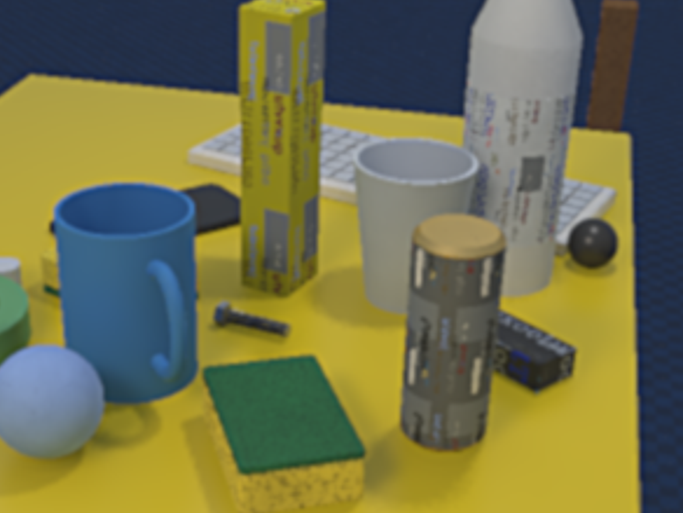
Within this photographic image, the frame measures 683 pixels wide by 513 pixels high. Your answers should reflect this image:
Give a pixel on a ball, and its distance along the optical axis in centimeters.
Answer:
(592, 242), 94.8 centimeters

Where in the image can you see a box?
[281,141]

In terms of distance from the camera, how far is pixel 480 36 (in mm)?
865

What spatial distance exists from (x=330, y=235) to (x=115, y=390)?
292mm

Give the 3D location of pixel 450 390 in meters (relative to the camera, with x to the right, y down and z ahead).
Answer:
(0.062, 0.076, 0.715)

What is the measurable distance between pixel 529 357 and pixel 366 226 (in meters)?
0.155

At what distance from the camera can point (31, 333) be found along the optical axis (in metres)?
0.850

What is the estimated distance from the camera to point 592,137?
1245mm

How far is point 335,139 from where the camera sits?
116.3 cm

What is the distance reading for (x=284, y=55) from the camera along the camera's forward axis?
835mm

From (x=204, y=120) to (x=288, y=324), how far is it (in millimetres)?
447

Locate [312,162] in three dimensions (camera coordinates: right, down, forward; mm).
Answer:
(-21, -66, 896)

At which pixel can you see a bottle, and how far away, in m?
[525, 85], 0.857 m

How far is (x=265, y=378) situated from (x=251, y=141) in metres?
0.200

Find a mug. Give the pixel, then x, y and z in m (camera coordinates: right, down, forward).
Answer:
[129,286], at (-0.125, 0.018, 0.741)

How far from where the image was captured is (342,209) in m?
1.060

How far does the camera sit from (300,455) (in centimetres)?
67.2

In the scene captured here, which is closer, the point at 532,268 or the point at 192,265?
the point at 192,265

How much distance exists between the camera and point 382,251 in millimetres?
874
